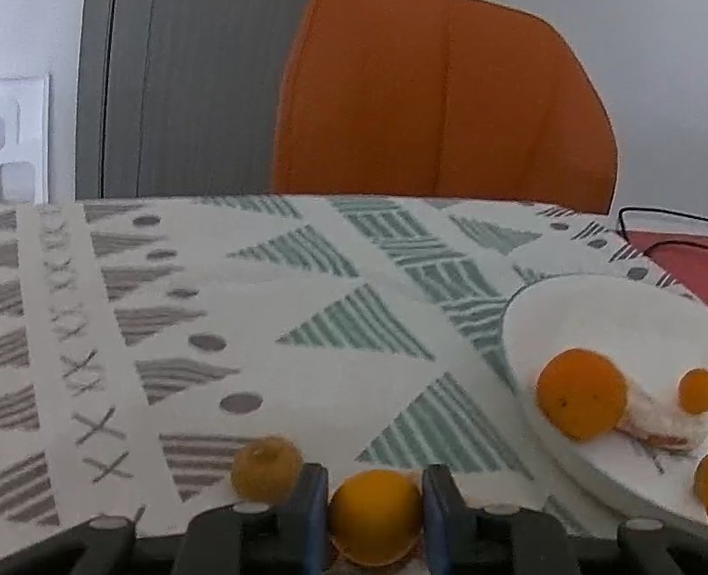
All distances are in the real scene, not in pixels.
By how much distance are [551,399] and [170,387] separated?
0.170 meters

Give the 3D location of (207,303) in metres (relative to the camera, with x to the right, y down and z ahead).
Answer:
(-0.077, 0.008, 0.339)

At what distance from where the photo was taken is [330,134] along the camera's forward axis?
66.5 cm

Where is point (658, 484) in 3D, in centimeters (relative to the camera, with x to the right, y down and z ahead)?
(14.3, 9.2, 27.4)

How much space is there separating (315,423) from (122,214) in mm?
223

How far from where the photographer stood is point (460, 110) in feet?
2.623

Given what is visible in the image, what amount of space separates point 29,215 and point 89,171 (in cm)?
127.3

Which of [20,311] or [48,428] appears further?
[20,311]

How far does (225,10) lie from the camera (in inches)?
58.67

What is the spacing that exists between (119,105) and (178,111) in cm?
15.5

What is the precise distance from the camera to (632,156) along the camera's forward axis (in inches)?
43.23

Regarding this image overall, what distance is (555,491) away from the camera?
26.5cm

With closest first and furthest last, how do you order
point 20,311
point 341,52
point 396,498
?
point 396,498 < point 20,311 < point 341,52

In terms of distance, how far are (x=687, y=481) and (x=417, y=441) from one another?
0.137 metres

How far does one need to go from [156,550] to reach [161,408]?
0.180 metres

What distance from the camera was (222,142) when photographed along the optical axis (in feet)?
5.479

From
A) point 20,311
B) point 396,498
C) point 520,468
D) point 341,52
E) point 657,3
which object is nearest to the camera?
point 396,498

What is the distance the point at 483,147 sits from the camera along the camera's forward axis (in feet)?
2.675

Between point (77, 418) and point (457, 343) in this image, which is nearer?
point (77, 418)

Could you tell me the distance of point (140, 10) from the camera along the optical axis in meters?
1.402

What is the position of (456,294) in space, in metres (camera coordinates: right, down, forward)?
(0.062, 0.004, 0.393)

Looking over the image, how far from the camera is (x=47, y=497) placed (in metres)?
0.213

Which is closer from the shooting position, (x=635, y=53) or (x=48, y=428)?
(x=48, y=428)
